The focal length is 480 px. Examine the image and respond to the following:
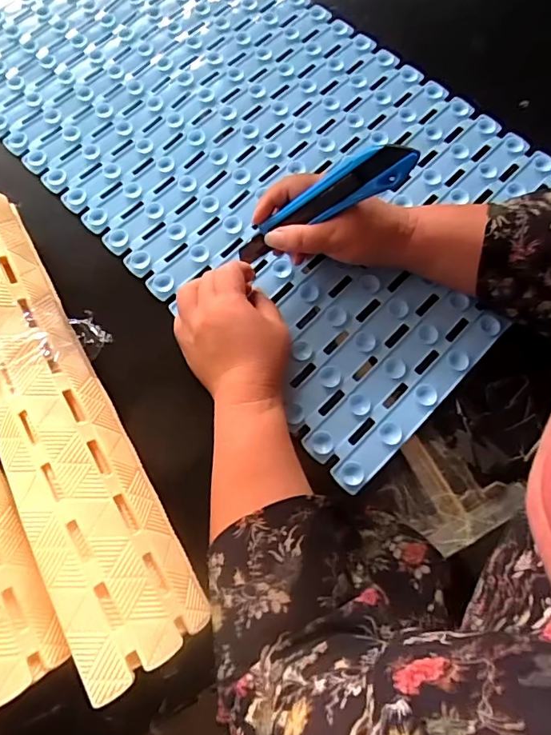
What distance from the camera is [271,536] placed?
355 millimetres

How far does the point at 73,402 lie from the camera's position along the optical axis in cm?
37.1

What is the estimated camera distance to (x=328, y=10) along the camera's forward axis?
2.298 ft

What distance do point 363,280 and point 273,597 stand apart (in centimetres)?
30.2

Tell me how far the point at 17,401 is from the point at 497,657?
33.7 cm

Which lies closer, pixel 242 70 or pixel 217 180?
pixel 217 180

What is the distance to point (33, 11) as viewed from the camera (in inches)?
25.01

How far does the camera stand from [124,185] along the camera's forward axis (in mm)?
530

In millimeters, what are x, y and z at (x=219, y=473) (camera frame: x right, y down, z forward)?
(-45, 82, 383)

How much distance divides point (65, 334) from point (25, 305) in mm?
41

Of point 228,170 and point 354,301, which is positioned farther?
point 228,170

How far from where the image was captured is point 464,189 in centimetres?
53.2

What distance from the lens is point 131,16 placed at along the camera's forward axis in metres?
0.667

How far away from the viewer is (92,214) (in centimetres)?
50.6

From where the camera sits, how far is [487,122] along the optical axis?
56.5 cm

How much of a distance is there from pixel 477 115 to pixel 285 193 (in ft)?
0.997

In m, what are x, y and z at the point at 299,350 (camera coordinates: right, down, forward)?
(0.022, -0.018, 0.473)

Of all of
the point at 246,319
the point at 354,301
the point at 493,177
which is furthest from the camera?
the point at 493,177

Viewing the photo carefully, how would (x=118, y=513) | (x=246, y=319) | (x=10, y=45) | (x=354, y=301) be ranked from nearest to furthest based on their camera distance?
1. (x=118, y=513)
2. (x=246, y=319)
3. (x=354, y=301)
4. (x=10, y=45)

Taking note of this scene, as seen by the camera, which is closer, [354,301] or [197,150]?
[354,301]

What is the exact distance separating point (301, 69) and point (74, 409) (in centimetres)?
54.2

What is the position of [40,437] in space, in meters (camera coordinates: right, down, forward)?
(-0.177, 0.052, 0.352)

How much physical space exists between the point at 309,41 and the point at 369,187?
1.363 feet
